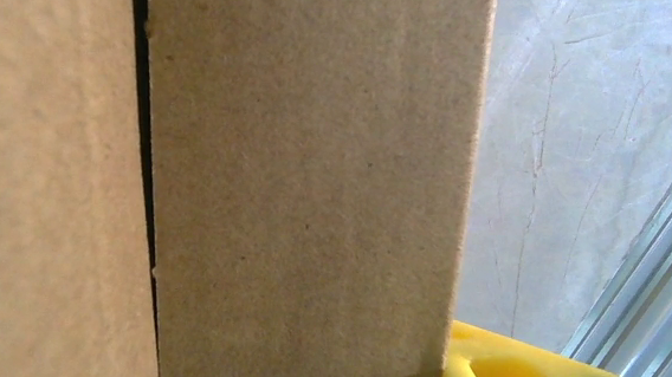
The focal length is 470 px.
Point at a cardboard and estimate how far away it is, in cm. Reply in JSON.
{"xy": [322, 6], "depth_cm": 5.1}
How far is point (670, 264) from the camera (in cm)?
21.7
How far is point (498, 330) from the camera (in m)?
0.225
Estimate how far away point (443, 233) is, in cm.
5.8
